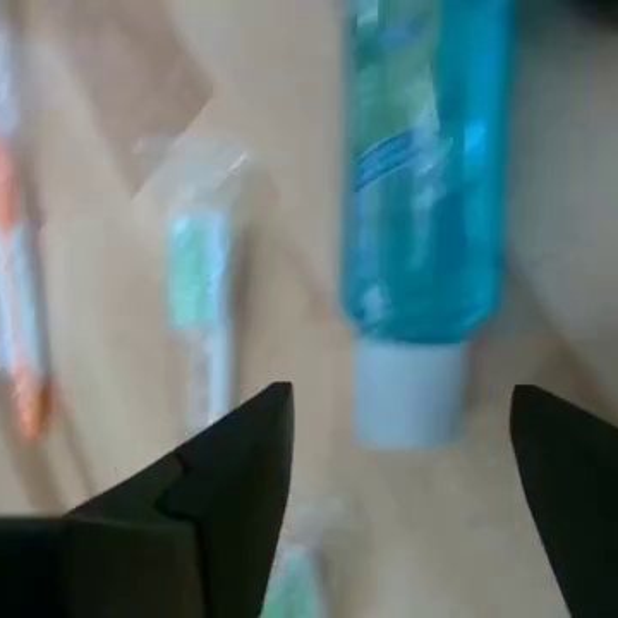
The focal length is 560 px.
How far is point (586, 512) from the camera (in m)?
0.078
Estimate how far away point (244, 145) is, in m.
0.145
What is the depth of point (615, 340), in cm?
9.8
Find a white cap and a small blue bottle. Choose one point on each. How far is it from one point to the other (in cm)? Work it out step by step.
White cap: at (409, 388), depth ~ 10.2 cm
Small blue bottle: at (428, 45), depth ~ 8.8 cm
Offset in the image plane ~ 5.7 cm
Depth offset = 10.2 - 8.8 = 1.4 cm
Straight-line distance = sqrt(offset in the image plane**2 + depth offset**2) = sqrt(5.7**2 + 1.4**2) = 5.9 cm
